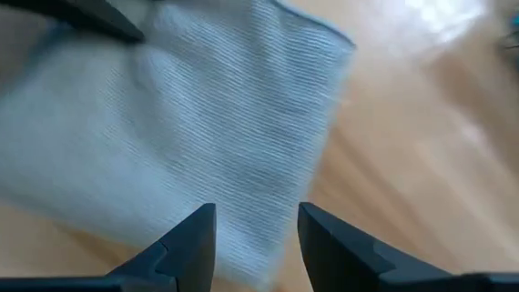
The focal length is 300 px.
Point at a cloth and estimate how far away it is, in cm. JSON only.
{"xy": [135, 132], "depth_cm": 15.6}
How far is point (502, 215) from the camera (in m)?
0.219
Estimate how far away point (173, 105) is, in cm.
15.9
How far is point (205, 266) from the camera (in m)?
0.082
